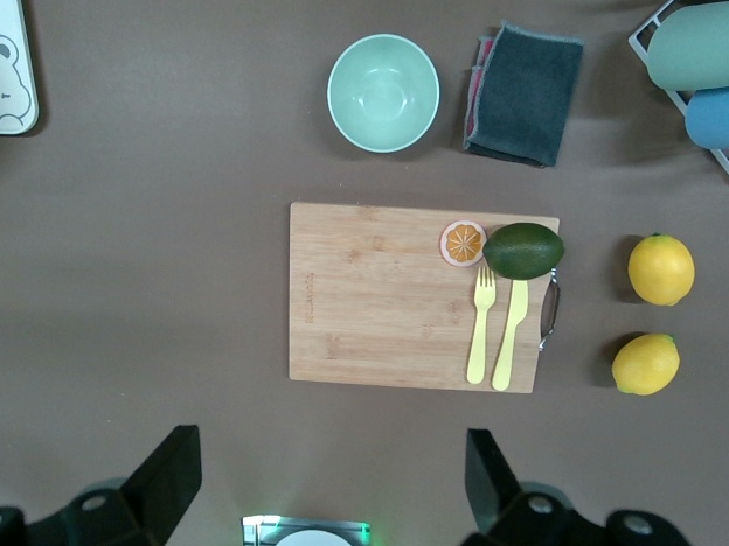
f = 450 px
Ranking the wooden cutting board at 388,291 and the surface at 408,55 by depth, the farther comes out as the wooden cutting board at 388,291.
